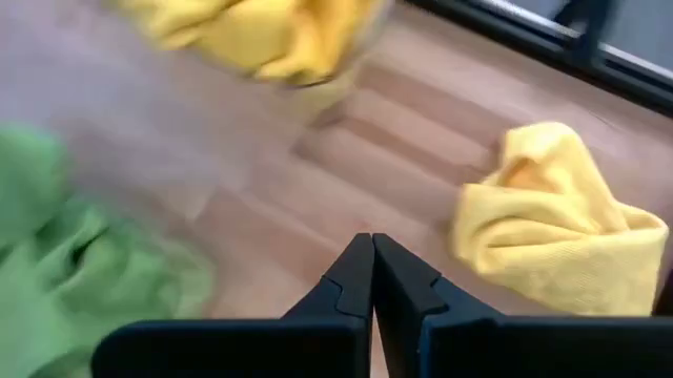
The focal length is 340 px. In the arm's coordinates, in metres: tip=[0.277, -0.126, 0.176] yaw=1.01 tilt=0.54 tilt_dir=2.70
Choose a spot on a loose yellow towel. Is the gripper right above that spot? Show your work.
Loose yellow towel: pixel (552, 227)
Spot straight below the gripper: (371, 249)
Offset right in the picture ≈ 0.136 m
Offset up in the picture ≈ 0.015 m
Picture right, in the arm's axes = (cos(yaw), sin(yaw)) = (cos(1.01), sin(1.01)) = (0.532, 0.847)
Picture up, in the arm's axes = (-sin(yaw), cos(yaw)) = (-0.847, 0.532)
Move = offset right × picture right + offset up × picture up = 0.136 × (0.532, 0.847) + 0.015 × (-0.847, 0.532) = (0.060, 0.123) m
Goal = tip + move = (0.277, -0.126) + (0.060, 0.123) = (0.337, -0.003) m
Distance to move = √(0.060² + 0.123²) = 0.137 m
Lined up (within 0.02 m)? 0.137 ≥ 0.02, so no
